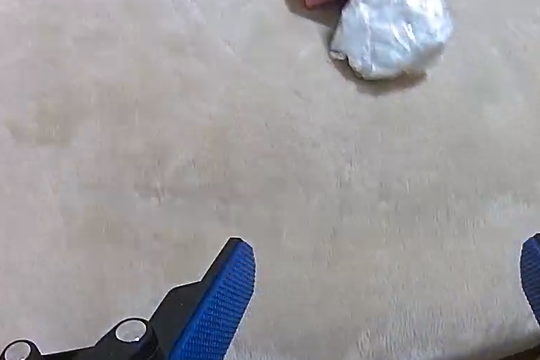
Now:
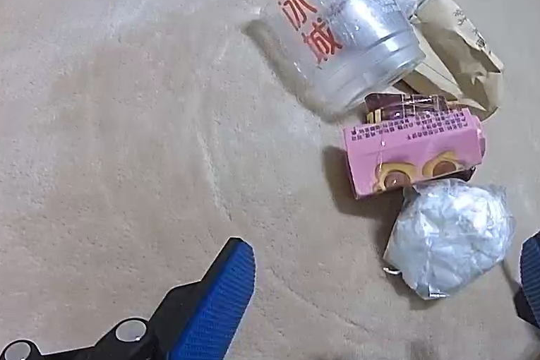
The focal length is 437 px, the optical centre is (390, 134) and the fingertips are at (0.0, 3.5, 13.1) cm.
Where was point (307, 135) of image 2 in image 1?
out of view
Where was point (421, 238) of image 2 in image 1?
[361, 20]
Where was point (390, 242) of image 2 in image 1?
[336, 32]
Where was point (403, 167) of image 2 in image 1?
out of view
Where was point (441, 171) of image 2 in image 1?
out of view
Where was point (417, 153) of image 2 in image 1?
out of view
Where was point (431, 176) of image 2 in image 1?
out of view
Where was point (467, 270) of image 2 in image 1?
[406, 46]
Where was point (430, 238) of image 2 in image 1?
[370, 19]
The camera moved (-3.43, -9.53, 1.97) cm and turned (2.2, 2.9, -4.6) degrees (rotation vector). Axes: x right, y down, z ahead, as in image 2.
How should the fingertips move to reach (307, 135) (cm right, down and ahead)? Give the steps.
Same point in image 1: out of view, so can't triangulate
Depth ≈ 21.2 cm
Right of the camera = (x − centre x) × depth / focal length = (307 − 390) × 21.2 / 437 = -4.0 cm
Down from the camera = (y − centre y) × depth / focal length = (135 − 134) × 21.2 / 437 = 0.0 cm
Offset = (right, down, depth) − fingertips = (-4.0, 0.0, 21.2) − (0.0, 3.5, 13.1) = (-4.0, -3.5, 8.1) cm
Is that point where the fingertips would close? no
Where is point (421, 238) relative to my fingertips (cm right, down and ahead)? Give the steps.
Same point in image 1: (361, 20)
Lens distortion: small
Without the rotation = (361, 20) rotated by (-2.2, -2.9, 4.6) degrees = (348, 34)
Shift in y = 34 − 238 = -204 px
Pixels from centre = 34 − 134 = -100 px
Depth = (focal length × move down − pixels from centre × move ahead) / shift = (437 × (-9.53) − (-100) × 1.97) / (-204) = (-4164.61 − (-197)) / (-204) = -3967.61 / (-204) = 19.4 cm
Right of the camera = (x − centre x) × depth / focal length = (421 − 390) × 19.4 / 437 = 1.4 cm
Down from the camera = (y − centre y) × depth / focal length = (238 − 134) × 19.4 / 437 = 4.6 cm
Offset = (right, down, depth) − fingertips = (1.4, 4.6, 19.4) − (0.0, 3.5, 13.1) = (1.4, 1.1, 6.3) cm
Is that point where the fingertips would close? no
